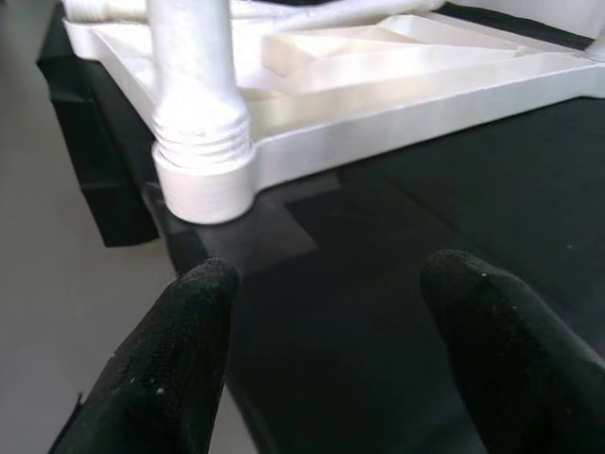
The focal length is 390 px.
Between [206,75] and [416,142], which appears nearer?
[206,75]

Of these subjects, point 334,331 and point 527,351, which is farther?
point 334,331

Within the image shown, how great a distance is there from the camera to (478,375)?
0.246ft

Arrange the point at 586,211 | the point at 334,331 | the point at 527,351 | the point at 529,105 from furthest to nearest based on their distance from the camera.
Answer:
the point at 529,105
the point at 586,211
the point at 334,331
the point at 527,351

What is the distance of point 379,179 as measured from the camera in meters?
0.271

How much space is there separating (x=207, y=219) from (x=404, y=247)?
0.111 meters

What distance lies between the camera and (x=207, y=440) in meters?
0.072

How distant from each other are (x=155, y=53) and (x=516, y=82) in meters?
0.306

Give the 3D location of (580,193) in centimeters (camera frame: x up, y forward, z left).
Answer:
(2.3, 26.9, -19.6)

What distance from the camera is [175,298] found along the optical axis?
0.077 m

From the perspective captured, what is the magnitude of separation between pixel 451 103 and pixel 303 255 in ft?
0.606

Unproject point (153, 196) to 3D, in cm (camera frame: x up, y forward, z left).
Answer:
(1.8, 23.1, 9.1)

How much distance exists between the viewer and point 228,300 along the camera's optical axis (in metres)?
0.088

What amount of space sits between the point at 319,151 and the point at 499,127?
20.4 centimetres

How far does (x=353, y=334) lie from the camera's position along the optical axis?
6.52 inches

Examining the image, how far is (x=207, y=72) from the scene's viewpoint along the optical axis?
17.5cm

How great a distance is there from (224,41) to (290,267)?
0.371 ft

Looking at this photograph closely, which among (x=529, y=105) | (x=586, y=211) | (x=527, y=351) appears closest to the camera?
(x=527, y=351)

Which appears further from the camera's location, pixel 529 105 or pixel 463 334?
pixel 529 105

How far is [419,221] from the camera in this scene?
0.236 metres

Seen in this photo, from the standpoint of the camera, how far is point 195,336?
0.069 m

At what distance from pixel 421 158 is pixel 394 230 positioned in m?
0.095

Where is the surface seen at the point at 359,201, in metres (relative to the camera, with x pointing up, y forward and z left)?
(0.015, 0.248, -0.036)
